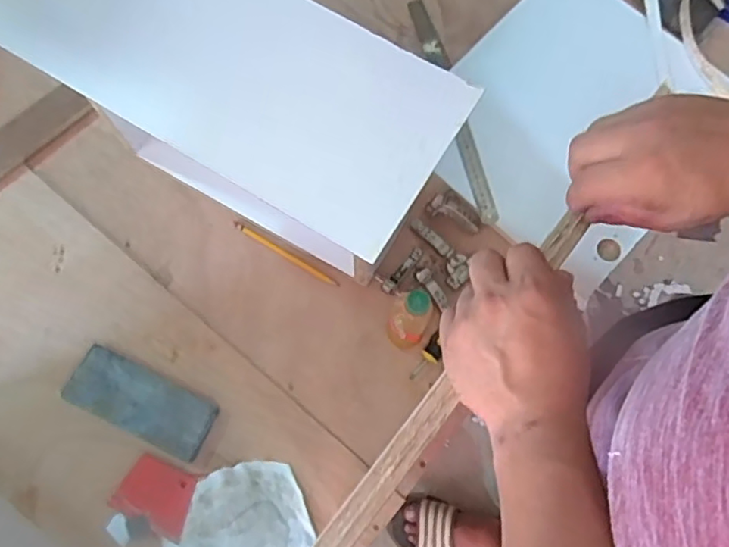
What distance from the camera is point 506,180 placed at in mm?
887

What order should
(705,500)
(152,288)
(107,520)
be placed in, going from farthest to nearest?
1. (152,288)
2. (107,520)
3. (705,500)

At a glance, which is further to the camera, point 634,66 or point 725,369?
point 634,66

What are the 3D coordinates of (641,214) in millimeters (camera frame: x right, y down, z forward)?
(181, -38, 389)

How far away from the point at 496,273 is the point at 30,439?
71.2 cm

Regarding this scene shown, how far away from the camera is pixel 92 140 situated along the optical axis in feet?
2.96

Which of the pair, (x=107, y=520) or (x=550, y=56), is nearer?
(x=107, y=520)

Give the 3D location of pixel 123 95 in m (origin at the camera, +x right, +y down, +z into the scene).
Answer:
(-0.217, -0.159, 0.544)

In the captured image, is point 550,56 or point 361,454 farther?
point 550,56

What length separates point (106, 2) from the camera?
536 mm

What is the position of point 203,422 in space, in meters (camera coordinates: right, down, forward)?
(-0.215, 0.199, 0.800)

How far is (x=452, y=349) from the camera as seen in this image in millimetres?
393

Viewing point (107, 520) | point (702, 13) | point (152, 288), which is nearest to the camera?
point (107, 520)

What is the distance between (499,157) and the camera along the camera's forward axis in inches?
34.86

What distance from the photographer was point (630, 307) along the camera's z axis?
122.3cm

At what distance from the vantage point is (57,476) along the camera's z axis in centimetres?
79.2

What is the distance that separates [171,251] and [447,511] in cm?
69.7

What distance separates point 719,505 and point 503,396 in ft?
0.52

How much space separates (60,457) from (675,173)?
2.640 feet

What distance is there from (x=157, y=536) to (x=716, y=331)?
0.73 m

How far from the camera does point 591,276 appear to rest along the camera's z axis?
32.52 inches

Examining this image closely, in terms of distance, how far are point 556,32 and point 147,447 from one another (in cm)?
84.6

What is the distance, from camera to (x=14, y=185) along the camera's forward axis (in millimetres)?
893
